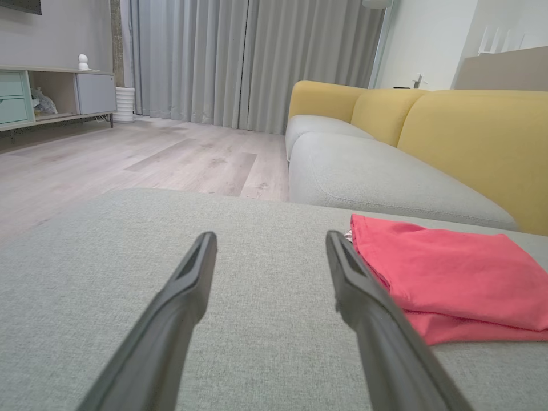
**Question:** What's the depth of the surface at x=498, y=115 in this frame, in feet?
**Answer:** 3.0 feet.

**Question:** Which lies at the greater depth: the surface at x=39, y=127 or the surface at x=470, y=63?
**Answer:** The surface at x=39, y=127.

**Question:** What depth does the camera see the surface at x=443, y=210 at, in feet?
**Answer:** 2.2 feet.

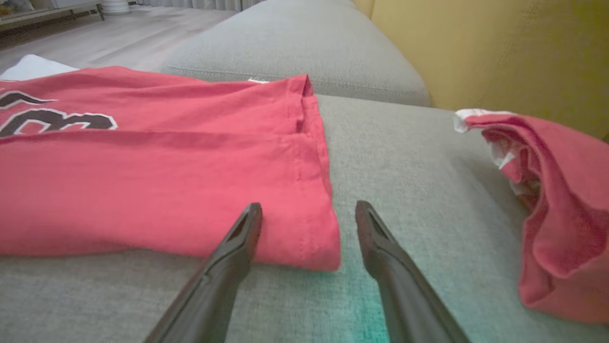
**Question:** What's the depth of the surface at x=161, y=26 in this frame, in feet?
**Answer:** 6.6 feet.

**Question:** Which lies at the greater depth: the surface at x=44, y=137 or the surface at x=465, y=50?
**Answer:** The surface at x=465, y=50.

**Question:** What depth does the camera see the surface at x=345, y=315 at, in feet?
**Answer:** 0.3 feet.

